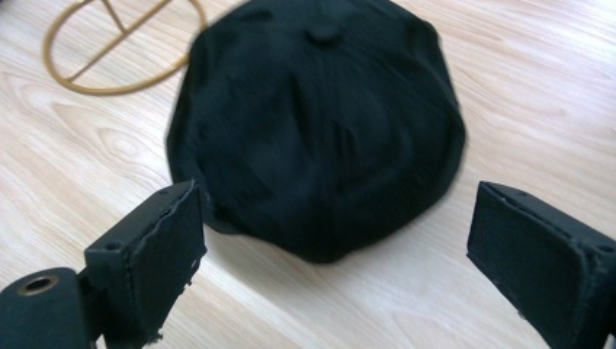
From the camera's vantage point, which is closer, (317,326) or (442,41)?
(317,326)

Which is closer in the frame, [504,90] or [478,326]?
[478,326]

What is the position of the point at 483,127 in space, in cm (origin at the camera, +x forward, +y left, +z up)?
(27.1, -15.1, 4.0)

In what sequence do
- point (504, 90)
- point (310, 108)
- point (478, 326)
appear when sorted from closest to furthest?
1. point (310, 108)
2. point (478, 326)
3. point (504, 90)

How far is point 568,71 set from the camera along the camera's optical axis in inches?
11.72

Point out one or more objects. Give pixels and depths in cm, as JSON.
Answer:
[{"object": "cap", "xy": [318, 124], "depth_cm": 14.2}]

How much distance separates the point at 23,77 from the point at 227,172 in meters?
0.298

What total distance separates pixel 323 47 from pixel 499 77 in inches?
9.02

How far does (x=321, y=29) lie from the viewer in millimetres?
147

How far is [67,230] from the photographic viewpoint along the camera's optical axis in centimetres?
23.6

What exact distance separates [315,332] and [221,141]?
13.8 cm

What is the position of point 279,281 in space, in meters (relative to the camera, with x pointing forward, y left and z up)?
(0.219, 0.019, -0.074)

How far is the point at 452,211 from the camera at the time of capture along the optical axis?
9.36 inches

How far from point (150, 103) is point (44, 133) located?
3.68 inches

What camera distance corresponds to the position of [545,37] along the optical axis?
318 millimetres

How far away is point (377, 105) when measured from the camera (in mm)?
146

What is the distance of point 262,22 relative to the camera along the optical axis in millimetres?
159

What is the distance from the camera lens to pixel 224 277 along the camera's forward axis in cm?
22.1
